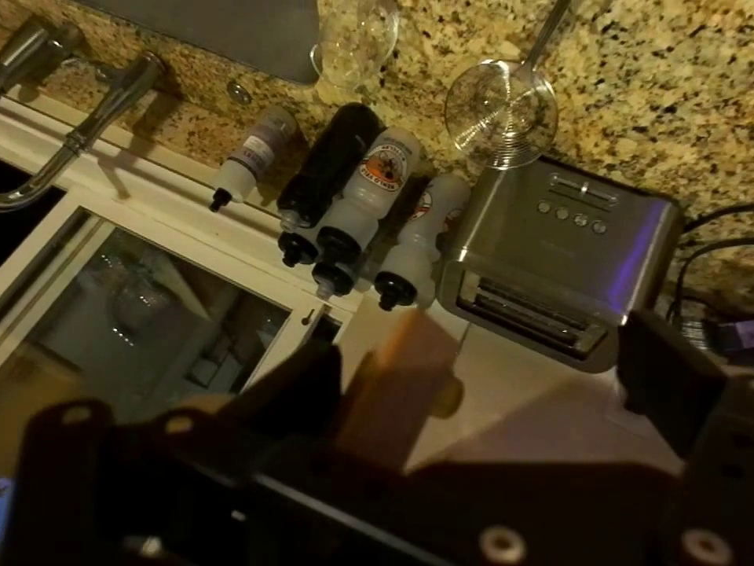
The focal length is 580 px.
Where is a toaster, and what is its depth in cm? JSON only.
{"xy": [561, 246], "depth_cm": 70.4}
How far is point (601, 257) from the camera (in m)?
0.69
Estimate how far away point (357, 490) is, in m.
0.08
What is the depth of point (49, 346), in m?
1.06
